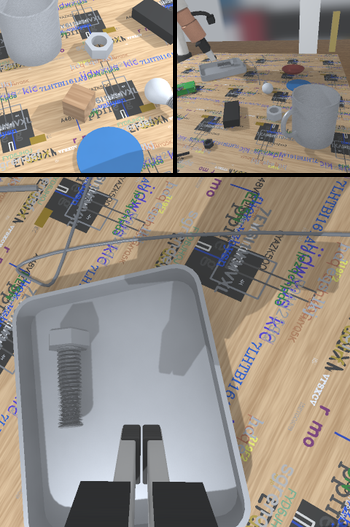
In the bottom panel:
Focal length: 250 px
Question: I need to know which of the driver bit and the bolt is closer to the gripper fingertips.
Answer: bolt

